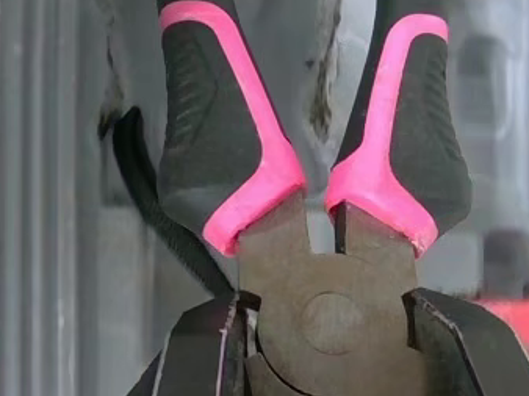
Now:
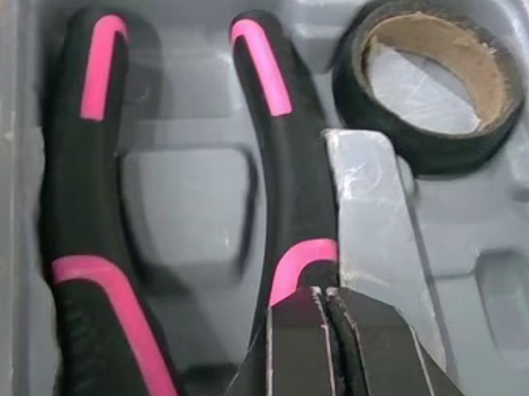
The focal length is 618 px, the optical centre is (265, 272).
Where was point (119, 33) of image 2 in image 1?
out of view
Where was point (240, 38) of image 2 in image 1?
out of view
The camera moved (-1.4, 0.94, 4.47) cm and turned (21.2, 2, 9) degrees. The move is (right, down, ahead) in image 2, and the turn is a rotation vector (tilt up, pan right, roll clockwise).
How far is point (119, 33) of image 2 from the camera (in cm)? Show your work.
Same point in image 1: out of view, so can't triangulate
Depth by eye ≈ 12.2 cm
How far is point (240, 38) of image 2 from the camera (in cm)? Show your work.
Same point in image 1: out of view, so can't triangulate
Depth by eye ≈ 12.6 cm
